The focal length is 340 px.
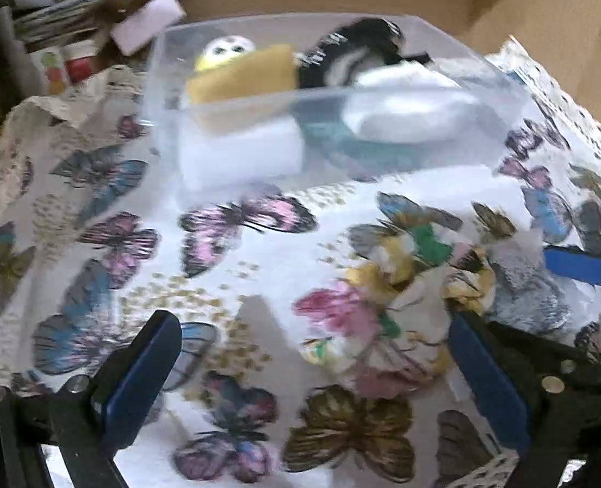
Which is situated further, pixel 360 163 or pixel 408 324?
pixel 360 163

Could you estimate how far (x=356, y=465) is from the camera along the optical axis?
11.1 cm

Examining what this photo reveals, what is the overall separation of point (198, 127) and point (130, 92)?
0.169 metres

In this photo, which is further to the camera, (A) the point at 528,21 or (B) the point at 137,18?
(A) the point at 528,21

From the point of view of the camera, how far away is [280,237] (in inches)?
7.34

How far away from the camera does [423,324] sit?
0.125m

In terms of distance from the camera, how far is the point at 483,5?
0.355m

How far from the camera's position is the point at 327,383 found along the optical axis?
13.5cm

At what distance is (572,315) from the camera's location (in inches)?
5.45

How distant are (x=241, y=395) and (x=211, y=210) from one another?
11.1 cm

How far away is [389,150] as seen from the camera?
0.675 ft

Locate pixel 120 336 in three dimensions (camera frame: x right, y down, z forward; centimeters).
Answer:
(-8.8, 4.6, 14.2)

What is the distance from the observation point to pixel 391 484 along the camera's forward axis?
0.342 feet

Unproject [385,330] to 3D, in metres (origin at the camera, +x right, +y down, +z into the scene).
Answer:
(0.034, 0.035, 0.128)

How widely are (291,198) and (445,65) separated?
0.204 m

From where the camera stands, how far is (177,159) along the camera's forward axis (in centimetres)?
16.5

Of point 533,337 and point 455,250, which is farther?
point 455,250

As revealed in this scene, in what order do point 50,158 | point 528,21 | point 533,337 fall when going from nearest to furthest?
point 533,337, point 50,158, point 528,21

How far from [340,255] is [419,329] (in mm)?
67

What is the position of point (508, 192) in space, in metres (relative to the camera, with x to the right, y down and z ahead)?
(0.162, -0.038, 0.223)

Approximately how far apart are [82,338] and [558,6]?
555 millimetres

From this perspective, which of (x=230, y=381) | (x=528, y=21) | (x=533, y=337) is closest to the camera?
(x=533, y=337)

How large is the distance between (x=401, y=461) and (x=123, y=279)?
6.27 inches
